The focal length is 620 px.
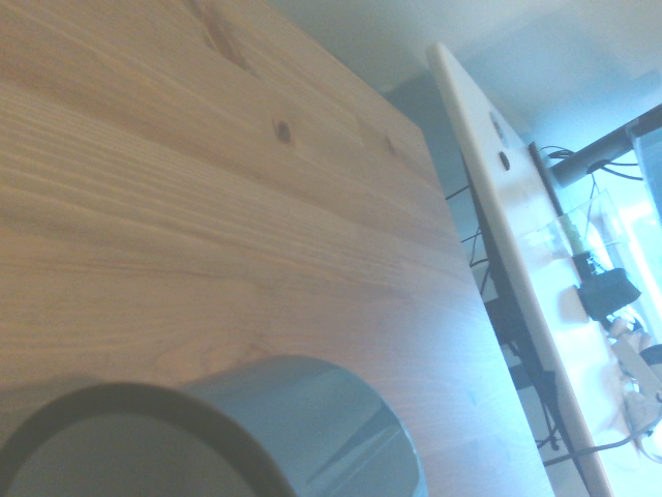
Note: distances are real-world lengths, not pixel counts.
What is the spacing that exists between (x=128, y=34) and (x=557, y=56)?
1001mm

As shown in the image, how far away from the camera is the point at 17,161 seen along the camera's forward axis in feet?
0.673

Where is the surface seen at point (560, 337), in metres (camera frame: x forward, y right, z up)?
(0.759, 0.279, -0.098)

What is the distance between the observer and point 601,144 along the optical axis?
1252 millimetres

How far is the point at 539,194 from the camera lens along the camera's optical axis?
3.740ft

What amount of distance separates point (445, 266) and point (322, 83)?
0.195m

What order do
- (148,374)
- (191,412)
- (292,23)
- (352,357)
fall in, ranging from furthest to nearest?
(292,23) → (352,357) → (148,374) → (191,412)

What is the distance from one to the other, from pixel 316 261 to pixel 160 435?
0.778 ft

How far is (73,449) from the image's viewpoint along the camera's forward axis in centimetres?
12.3

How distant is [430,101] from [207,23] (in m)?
0.817

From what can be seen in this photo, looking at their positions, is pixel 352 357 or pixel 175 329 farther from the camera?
pixel 352 357

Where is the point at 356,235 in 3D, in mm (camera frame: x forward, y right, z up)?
(416, 19, 14)

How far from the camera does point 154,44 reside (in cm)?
30.3

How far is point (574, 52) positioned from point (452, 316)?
80.7 cm

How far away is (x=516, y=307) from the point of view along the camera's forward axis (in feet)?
2.528

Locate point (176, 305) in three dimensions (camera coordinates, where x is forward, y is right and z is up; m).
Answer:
(0.241, -0.058, -0.019)

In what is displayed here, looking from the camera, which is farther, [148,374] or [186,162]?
[186,162]

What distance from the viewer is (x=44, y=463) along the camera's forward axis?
123mm

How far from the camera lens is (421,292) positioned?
478 mm

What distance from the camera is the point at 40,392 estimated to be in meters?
0.179

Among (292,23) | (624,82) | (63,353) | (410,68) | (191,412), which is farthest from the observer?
(624,82)

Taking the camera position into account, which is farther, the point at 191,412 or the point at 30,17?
the point at 30,17

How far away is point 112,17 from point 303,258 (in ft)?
0.488
